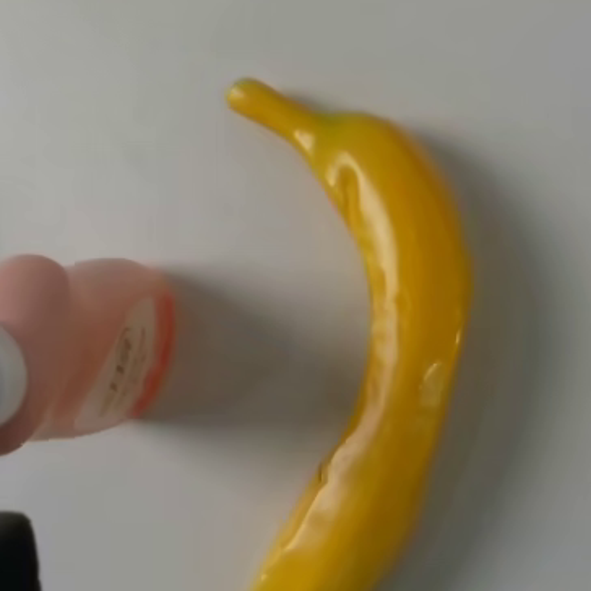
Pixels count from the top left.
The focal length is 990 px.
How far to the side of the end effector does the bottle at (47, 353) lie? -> It comes to 8.4 centimetres left.
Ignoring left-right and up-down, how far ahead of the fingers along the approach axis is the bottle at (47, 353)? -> 12.6 centimetres ahead.
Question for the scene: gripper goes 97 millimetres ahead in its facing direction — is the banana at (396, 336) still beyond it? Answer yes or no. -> yes
